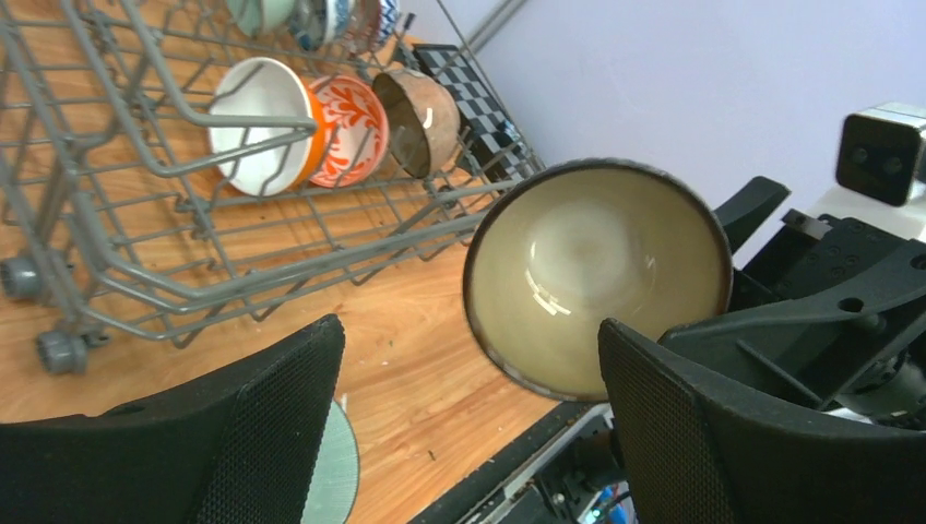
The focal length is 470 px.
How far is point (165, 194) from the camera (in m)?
0.395
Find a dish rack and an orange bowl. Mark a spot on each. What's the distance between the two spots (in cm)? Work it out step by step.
Dish rack: pixel (158, 255), depth ≈ 37.2 cm
Orange bowl: pixel (352, 108), depth ≈ 48.8 cm
Offset across the image ≈ 20.0 cm
Depth offset = 48.8 − 37.2 = 11.6 cm
Total distance = √(offset across the image² + depth offset²) = √(20.0² + 11.6²) = 23.1 cm
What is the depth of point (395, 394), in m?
0.468
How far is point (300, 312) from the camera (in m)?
0.438
